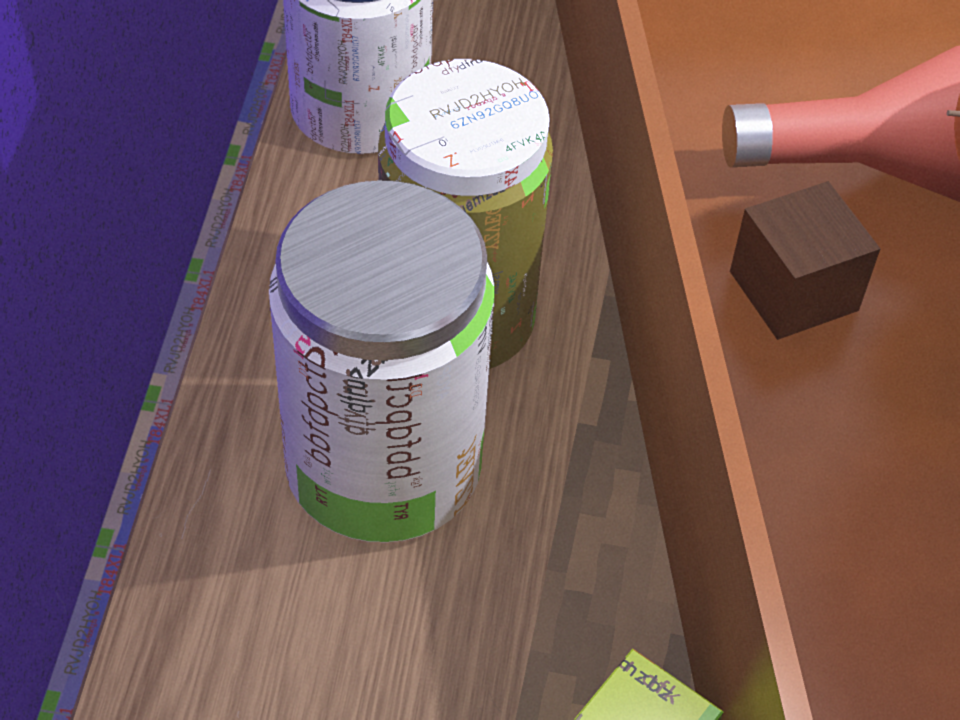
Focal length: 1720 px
Comparing the jar at column 382, row 358 with the block at column 803, row 259, the nearer to the camera is the jar.
The spot at column 878, row 699 sits 69.4 centimeters from the camera.
In terms of distance to the camera, between the spot at column 862, row 103 and the spot at column 347, row 357 the larger belongs to the spot at column 862, row 103.
Of the spot at column 32, row 623 and the spot at column 624, row 102, the one in front from the camera's view is the spot at column 624, row 102.
